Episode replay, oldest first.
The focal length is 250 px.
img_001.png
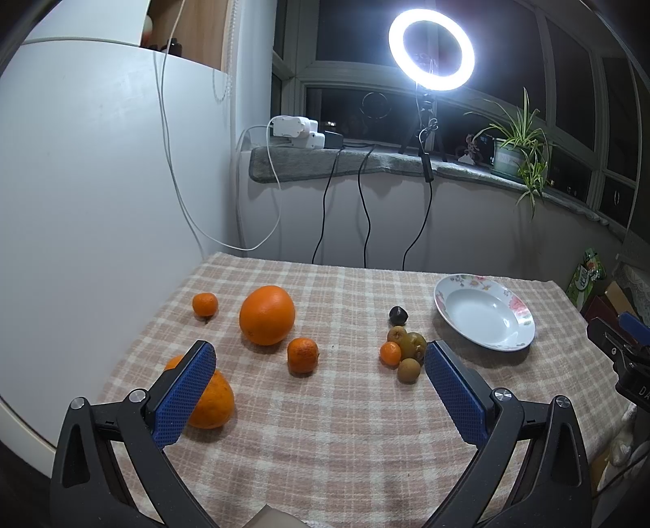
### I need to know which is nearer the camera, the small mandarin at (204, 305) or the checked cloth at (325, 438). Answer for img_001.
the checked cloth

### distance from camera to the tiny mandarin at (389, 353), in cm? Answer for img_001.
26.5 cm

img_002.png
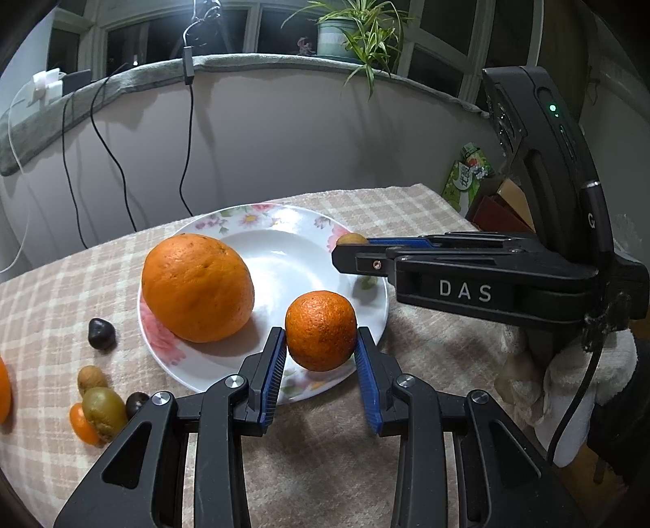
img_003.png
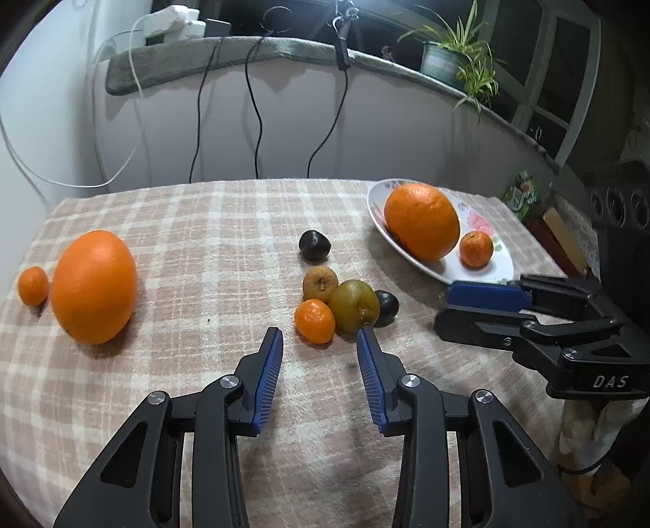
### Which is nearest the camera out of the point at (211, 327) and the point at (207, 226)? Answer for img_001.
the point at (211, 327)

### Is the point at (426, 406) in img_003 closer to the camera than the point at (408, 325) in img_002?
yes

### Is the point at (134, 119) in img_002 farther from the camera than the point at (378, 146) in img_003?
no

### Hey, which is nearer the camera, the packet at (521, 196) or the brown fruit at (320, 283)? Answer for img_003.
the brown fruit

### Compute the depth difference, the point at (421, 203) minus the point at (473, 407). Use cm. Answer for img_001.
50.0 cm

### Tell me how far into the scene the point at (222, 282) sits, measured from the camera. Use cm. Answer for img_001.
40.1 cm

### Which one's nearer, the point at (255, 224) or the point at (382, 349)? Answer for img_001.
the point at (382, 349)

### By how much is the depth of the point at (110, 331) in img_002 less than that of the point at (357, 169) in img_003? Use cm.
39.1 cm

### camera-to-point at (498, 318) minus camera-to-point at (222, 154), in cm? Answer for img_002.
-32.0 cm

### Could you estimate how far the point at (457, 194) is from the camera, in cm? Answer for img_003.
39.5 cm

